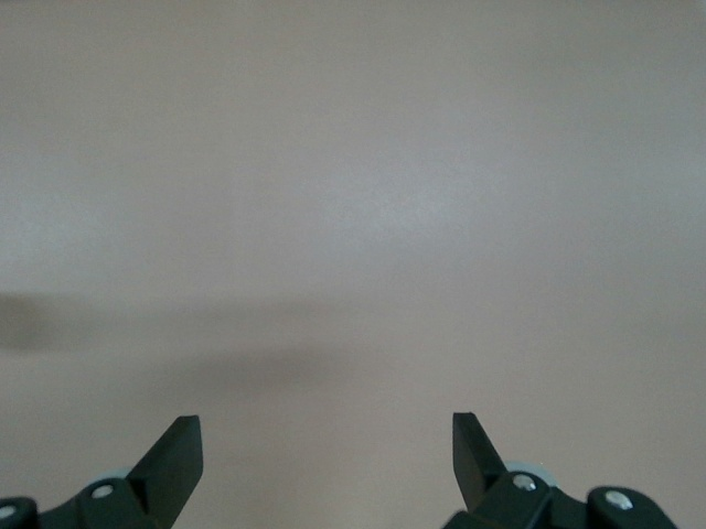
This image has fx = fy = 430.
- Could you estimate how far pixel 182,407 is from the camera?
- It's 602 mm away.
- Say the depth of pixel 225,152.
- Maybe 584 mm.
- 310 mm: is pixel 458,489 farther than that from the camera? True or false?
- True
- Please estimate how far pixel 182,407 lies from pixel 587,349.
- Just about 589 mm.
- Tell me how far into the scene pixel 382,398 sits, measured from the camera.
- About 612 mm from the camera.
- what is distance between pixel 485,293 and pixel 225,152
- They're about 414 mm apart.
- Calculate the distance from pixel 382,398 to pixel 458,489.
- Somewhere around 180 mm.
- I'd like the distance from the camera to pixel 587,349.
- It's 619 mm away.
